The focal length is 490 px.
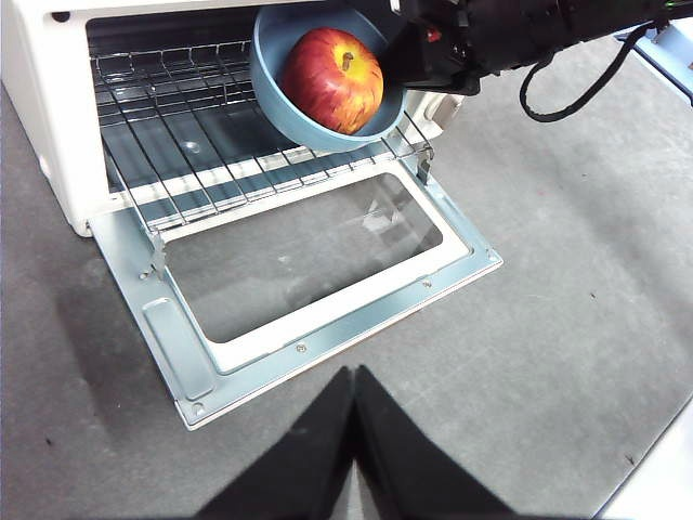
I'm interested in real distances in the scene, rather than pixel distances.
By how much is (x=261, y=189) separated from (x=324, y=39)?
0.424 feet

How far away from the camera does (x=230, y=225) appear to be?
0.424 metres

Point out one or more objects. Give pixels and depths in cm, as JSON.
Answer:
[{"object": "lowered oven door", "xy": [183, 347], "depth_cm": 32.6}, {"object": "blue bowl", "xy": [271, 49], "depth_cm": 35.6}, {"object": "red-and-yellow apple", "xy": [332, 80], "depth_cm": 34.3}]

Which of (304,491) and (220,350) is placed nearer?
(304,491)

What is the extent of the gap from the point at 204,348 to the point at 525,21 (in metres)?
0.290

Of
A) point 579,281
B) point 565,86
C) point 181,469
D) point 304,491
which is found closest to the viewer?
point 304,491

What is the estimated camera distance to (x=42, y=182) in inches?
15.46

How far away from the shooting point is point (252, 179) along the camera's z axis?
16.01 inches

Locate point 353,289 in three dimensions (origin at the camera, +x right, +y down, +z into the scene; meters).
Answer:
(-0.001, 0.023, 0.379)

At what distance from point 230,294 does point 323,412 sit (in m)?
0.309

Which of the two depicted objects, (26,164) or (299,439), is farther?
(26,164)

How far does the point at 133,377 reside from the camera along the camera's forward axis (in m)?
0.335

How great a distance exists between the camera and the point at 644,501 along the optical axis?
40.4cm

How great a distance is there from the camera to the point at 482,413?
1.316 ft

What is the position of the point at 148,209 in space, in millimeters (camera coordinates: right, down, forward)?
(-151, -37, 361)

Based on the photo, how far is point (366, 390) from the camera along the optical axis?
0.339 ft

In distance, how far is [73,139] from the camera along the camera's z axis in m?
0.274

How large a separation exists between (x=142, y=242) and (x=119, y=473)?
154 millimetres
